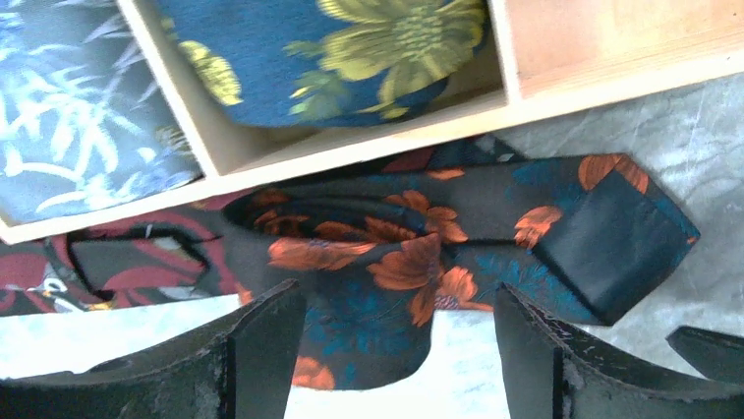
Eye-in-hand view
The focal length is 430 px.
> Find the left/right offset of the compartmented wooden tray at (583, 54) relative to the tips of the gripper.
69 mm to the right
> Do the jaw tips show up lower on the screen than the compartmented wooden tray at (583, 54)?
yes
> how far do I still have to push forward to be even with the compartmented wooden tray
74 mm
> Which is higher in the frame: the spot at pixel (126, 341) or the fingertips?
the fingertips
